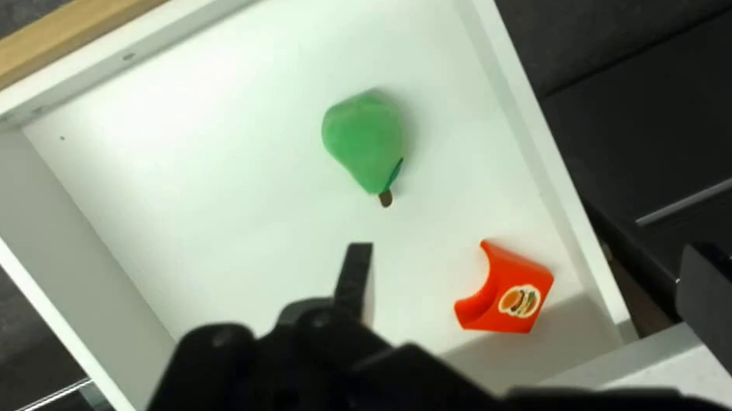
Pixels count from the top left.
Distance from the spot at 427,304 to the spot at 721,186? (Unit: meters)
roughly 0.294 meters
Give the depth of the spot at 39,70 relative to the camera. (Unit: meters)
Roughly 0.380 meters from the viewpoint.
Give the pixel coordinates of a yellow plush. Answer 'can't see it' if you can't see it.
can't see it
Give the pixel coordinates of any toy. Answer 'can't see it' if you can't see it.
530,268
